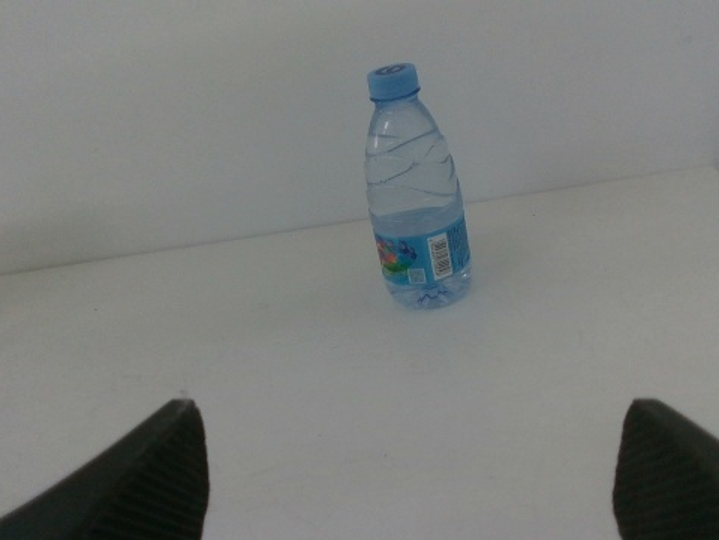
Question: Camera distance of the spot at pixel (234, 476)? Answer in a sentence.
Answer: The camera's distance to the spot at pixel (234, 476) comes out to 37.3 cm.

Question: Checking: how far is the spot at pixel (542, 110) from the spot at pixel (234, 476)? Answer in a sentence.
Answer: The real-world distance between the spot at pixel (542, 110) and the spot at pixel (234, 476) is approximately 40.4 cm.

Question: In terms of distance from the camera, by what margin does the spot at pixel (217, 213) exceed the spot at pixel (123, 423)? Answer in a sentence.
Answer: Along the optical axis, the spot at pixel (217, 213) is offset behind the spot at pixel (123, 423) by 22.2 cm.

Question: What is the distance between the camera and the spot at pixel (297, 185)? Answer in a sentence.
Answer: The spot at pixel (297, 185) lies at roughly 64.0 cm from the camera.

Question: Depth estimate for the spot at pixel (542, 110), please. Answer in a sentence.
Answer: The spot at pixel (542, 110) lies at roughly 59.0 cm from the camera.

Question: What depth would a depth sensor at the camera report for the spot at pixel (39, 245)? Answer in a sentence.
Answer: The distance from the camera to the spot at pixel (39, 245) is 69.1 cm.

